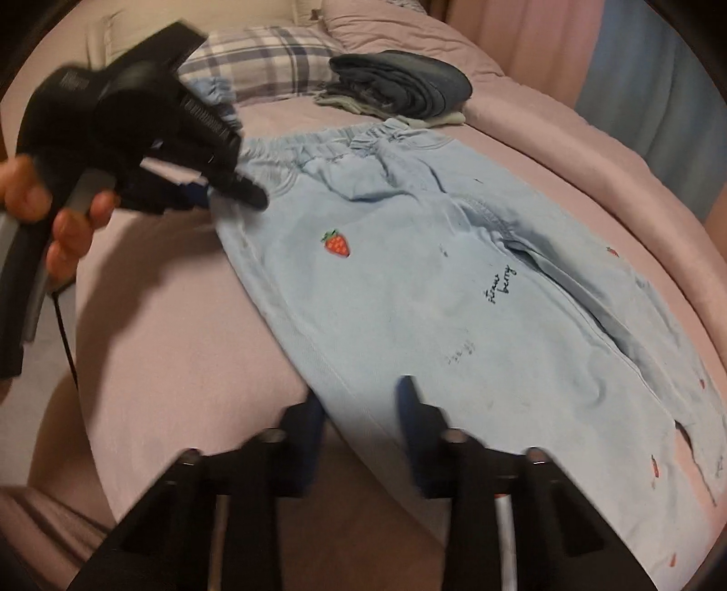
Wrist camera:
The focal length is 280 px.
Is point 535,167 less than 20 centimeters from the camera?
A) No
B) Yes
A
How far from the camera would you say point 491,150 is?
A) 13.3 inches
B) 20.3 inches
A
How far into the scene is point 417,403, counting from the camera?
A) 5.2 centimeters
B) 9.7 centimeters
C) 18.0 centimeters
B
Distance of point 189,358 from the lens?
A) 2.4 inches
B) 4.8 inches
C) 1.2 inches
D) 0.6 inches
B
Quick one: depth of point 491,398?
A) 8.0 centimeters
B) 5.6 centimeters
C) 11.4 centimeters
C
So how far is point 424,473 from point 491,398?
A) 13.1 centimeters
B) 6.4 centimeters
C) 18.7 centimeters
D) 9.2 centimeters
B
